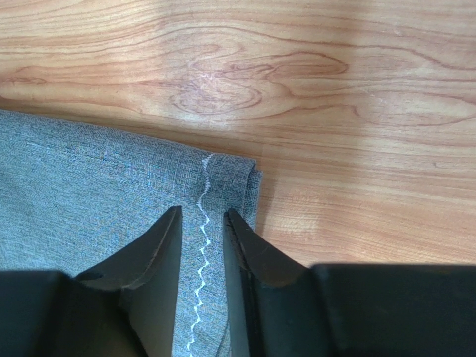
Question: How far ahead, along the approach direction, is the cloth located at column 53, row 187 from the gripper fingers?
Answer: Approximately 4.9 cm.

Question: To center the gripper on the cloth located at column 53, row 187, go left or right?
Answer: Easy: left.

